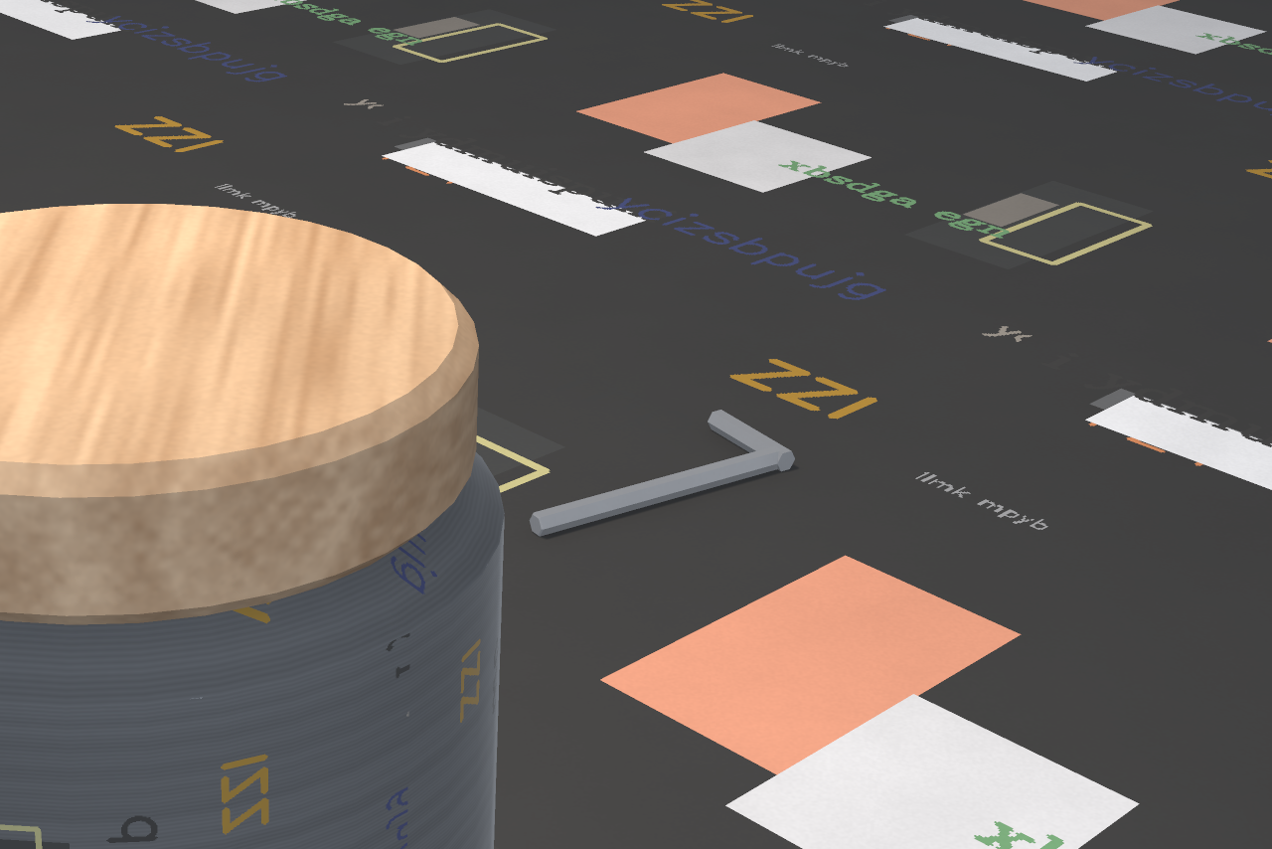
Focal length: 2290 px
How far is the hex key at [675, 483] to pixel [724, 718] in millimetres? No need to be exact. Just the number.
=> 77
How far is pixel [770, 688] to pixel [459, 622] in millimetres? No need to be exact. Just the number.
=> 168
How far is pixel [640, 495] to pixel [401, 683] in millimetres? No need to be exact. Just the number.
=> 224
